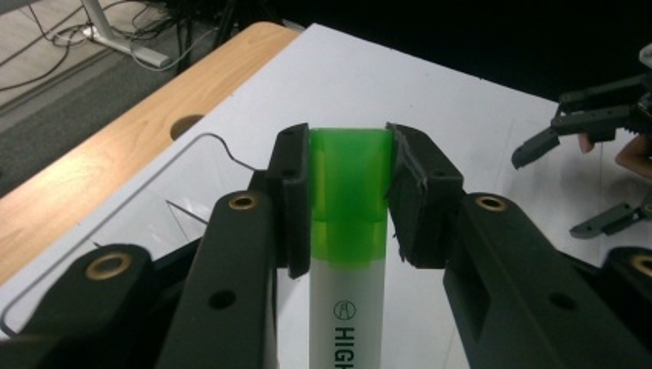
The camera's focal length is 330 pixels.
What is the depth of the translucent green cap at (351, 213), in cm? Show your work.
True span: about 4.4 cm
Edge pixels: (351, 129), (351, 266)
Apparent span = 266 - 129 = 137 px
Depth = focal length * true span / apparent span = 330 * 4.4 / 137 = 10.6 cm
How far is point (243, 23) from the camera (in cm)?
143.5
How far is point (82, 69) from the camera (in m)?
1.493
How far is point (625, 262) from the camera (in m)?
0.063
